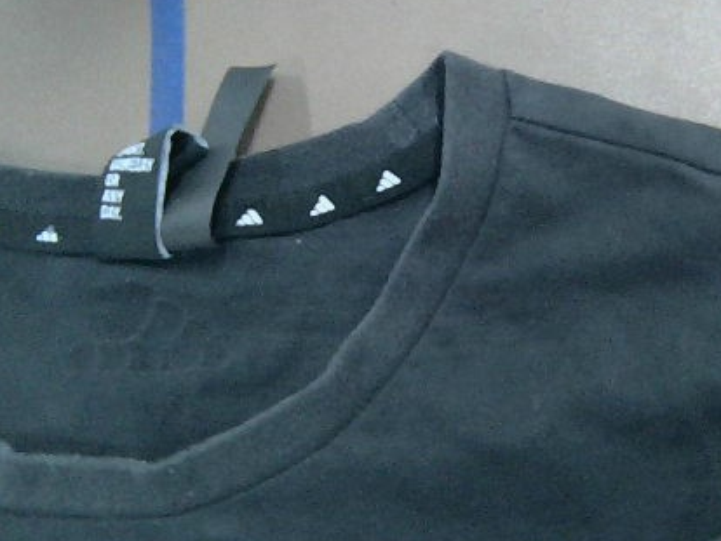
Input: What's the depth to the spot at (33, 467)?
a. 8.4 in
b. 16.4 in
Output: a
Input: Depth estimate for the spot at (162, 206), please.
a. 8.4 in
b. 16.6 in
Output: a
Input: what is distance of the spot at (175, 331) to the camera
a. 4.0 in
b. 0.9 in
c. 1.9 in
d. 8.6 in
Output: d
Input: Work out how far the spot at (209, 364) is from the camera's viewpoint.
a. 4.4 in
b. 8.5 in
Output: b
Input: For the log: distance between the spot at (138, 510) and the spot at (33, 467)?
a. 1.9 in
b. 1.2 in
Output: b
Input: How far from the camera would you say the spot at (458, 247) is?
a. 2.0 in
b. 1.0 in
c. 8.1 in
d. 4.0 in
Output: c
